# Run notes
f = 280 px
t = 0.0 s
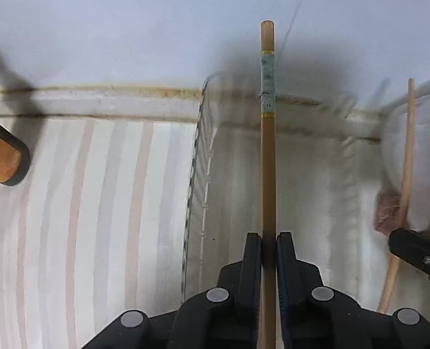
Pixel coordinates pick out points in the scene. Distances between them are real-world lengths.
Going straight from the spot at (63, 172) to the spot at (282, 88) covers 27.1 centimetres.
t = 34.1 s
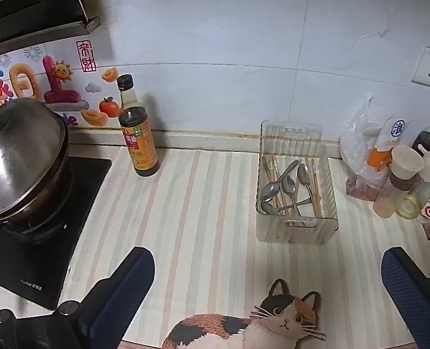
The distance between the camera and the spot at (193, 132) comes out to 68.1 centimetres.
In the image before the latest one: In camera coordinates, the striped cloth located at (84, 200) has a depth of 29.8 centimetres.
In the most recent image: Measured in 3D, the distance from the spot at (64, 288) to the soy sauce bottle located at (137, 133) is 35.2 centimetres.
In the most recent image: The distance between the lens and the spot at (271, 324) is 41.1 centimetres.
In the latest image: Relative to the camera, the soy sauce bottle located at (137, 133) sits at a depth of 55.5 centimetres.
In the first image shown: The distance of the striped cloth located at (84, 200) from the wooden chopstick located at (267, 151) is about 25.3 centimetres.
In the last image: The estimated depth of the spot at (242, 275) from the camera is 47.8 centimetres.
